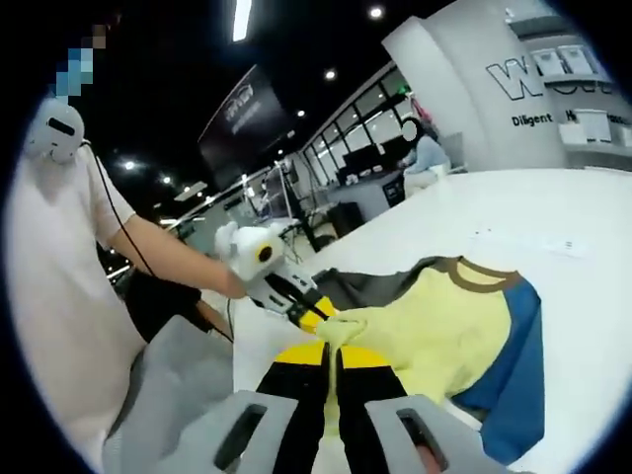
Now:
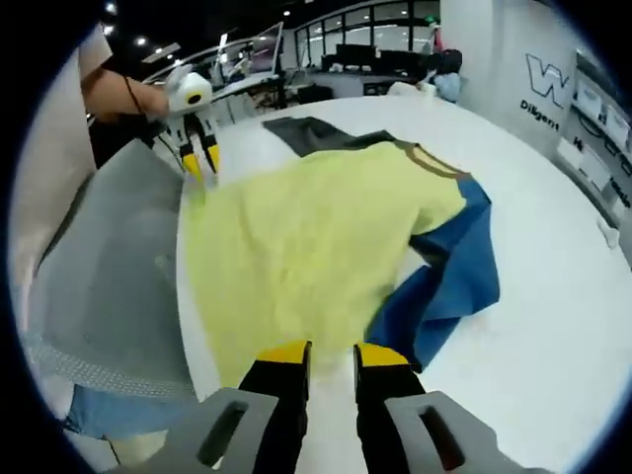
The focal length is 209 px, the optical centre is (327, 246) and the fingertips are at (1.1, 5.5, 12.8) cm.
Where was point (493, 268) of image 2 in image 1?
[540, 398]
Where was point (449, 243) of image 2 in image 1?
[493, 395]
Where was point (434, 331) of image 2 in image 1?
out of view
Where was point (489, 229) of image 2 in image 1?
[541, 343]
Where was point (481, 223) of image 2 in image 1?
[531, 341]
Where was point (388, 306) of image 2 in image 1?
out of view
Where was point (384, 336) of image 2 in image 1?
out of view
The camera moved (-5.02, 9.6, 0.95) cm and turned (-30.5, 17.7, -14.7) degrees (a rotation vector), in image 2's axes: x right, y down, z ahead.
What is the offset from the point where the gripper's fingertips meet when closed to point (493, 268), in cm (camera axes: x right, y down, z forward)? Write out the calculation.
Same point in image 1: (540, 398)
Lens distortion: too large to triangulate
Depth by eye ≈ 15.7 cm
Right of the camera ≈ 16.2 cm
Down from the camera ≈ 2.1 cm
Offset = (right, down, depth) - fingertips = (16.2, 2.1, 15.7) - (1.1, 5.5, 12.8) = (15.1, -3.4, 2.9) cm
Between the fingers? no
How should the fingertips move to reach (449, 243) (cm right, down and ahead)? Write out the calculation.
Same point in image 1: (493, 395)
Lens distortion: too large to triangulate
Depth by eye ≈ 19.7 cm
Right of the camera ≈ 13.1 cm
Down from the camera ≈ -0.3 cm
Offset = (right, down, depth) - fingertips = (13.1, -0.3, 19.7) - (1.1, 5.5, 12.8) = (12.0, -5.8, 6.9) cm
Between the fingers? no
